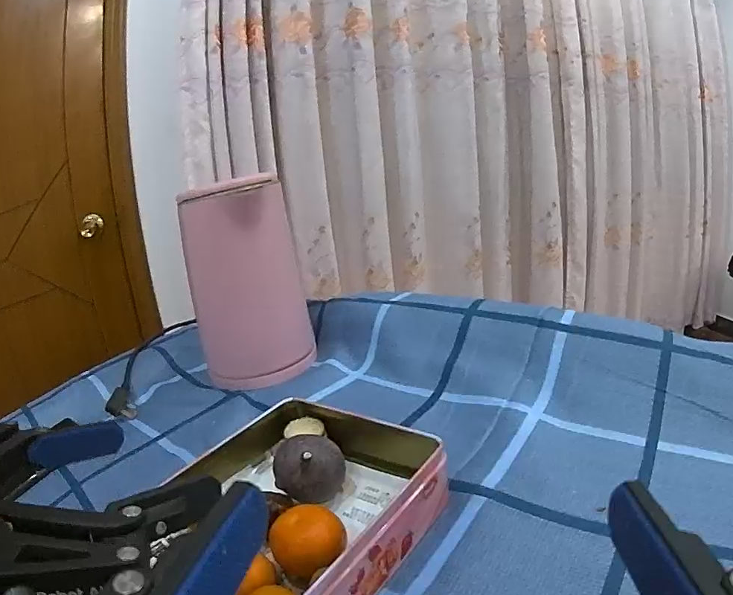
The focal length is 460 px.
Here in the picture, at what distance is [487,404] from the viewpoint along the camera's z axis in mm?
387

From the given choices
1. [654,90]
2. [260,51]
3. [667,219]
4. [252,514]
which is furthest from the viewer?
[667,219]

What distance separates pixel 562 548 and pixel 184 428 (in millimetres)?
361

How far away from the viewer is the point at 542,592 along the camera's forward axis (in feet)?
0.646

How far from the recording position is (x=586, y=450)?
0.307 metres

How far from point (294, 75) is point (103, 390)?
871 millimetres

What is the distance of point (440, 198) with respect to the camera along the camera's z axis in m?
1.315

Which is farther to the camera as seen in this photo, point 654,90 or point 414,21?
point 654,90

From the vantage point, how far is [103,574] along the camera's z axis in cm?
10.0

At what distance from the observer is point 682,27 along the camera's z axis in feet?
4.862

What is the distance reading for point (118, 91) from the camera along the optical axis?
96.8 centimetres

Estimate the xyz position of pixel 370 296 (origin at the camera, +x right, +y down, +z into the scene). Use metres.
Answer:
(0.005, -0.001, 0.572)

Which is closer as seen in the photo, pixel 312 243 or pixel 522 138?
pixel 312 243

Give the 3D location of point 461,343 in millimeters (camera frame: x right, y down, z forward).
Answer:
(97, 47, 459)

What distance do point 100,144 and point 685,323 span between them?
101.56 inches

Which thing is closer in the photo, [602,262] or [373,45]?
[373,45]

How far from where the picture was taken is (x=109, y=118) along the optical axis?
0.974 metres

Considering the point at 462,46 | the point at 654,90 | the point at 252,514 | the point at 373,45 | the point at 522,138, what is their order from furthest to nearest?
the point at 654,90, the point at 522,138, the point at 462,46, the point at 373,45, the point at 252,514

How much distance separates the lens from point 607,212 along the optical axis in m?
1.566

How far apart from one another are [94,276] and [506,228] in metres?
1.215

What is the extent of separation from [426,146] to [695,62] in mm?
1547

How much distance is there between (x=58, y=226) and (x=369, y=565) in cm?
114.3

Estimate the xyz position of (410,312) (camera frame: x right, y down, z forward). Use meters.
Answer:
(0.049, 0.016, 0.513)
